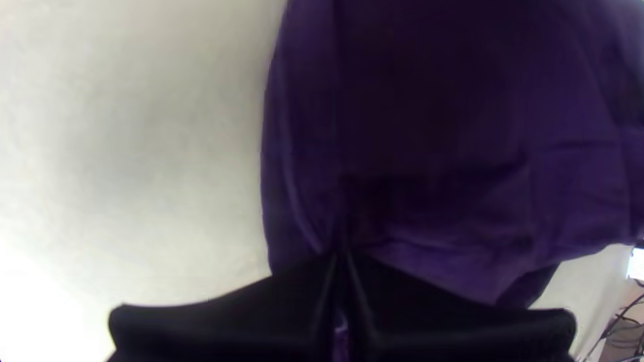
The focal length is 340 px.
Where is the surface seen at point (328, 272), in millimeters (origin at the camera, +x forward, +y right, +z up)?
(84, 2, -23)

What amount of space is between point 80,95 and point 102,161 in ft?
0.070

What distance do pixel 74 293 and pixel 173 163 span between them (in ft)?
0.179

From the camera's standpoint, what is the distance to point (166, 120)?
91 mm

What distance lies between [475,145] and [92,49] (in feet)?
0.497

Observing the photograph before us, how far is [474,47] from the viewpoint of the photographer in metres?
0.134

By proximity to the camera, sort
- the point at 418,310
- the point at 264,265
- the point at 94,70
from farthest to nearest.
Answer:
the point at 264,265 → the point at 94,70 → the point at 418,310

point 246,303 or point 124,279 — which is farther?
point 124,279

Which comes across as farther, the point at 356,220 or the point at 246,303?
the point at 356,220

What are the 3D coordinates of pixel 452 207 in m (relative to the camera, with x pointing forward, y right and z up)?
(0.132, 0.054, -0.011)

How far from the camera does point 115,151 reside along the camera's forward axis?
0.278 ft

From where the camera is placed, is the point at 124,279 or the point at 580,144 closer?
the point at 124,279

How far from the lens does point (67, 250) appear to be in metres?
0.079

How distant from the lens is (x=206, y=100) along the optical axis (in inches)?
3.77

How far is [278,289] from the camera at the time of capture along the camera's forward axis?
0.070m

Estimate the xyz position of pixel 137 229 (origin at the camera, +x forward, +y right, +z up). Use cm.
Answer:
(8.9, -5.5, -1.5)

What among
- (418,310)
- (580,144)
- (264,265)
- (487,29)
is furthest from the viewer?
(580,144)

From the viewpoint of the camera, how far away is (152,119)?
89 mm

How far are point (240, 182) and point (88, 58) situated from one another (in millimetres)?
63

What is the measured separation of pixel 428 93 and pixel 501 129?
0.048 m

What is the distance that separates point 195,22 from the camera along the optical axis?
0.092 meters

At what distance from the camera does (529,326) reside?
37mm

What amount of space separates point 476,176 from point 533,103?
65mm
